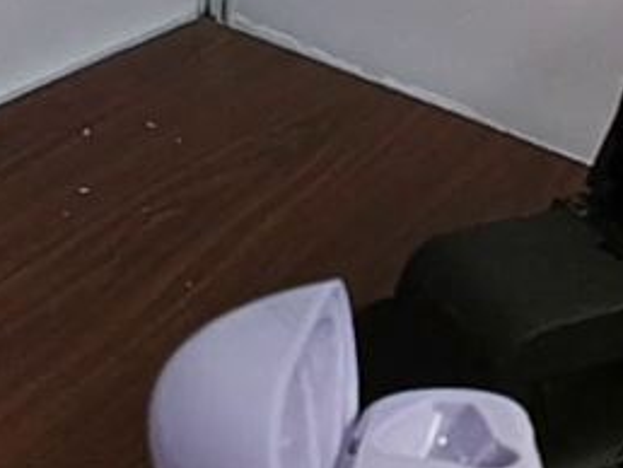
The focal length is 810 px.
The offset in depth of the surface at <402, 225> relative to the surface at <597, 230> is 434 millimeters.
As far as I can tell, the surface at <460, 71> is 822 millimeters from the camera.
The camera sees the surface at <208, 293> at a depth of 545 millimeters.
The surface at <189, 324> lies at roughly 517 millimeters from the camera.
The surface at <126, 182> appears at a camera distance of 638 millimeters.
The 3D distance between the surface at <208, 293> and the surface at <126, 182> comes to 145 millimeters.
The depth at the surface at <440, 334> is 169 millimeters.
